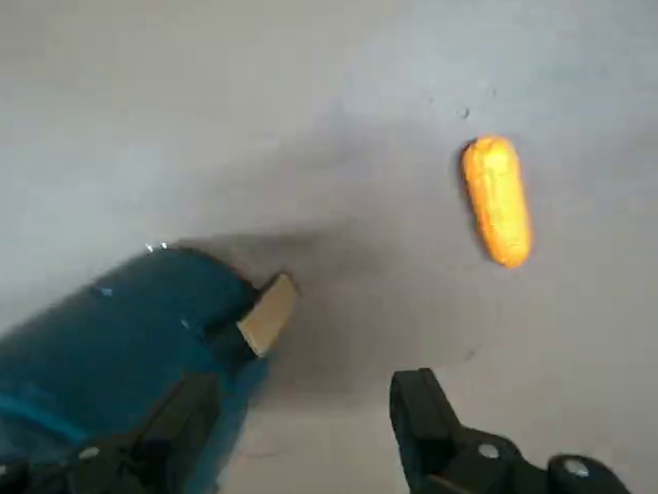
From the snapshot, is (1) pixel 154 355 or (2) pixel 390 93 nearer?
(1) pixel 154 355

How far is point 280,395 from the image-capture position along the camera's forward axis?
50.9cm

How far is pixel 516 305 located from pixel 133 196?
0.44 metres

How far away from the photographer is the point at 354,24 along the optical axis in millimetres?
377

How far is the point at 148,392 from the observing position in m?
0.27

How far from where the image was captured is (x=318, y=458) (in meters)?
0.53

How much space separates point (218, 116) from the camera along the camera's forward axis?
41.6 centimetres

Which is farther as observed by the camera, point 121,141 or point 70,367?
point 121,141

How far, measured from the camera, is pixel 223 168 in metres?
0.43

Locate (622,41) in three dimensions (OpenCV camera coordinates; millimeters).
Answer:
(261, -184, 356)

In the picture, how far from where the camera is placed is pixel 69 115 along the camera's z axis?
0.43 metres

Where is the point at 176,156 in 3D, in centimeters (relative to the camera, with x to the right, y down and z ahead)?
(-16.4, -9.7, 43.3)

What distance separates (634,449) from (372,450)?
1.030ft

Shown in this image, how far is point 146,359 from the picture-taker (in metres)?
0.29

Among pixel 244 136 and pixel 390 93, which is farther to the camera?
pixel 244 136

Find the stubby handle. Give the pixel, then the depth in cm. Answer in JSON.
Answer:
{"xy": [264, 313], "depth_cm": 36.8}

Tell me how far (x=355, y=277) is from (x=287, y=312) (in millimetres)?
87

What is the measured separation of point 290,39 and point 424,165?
0.18 metres
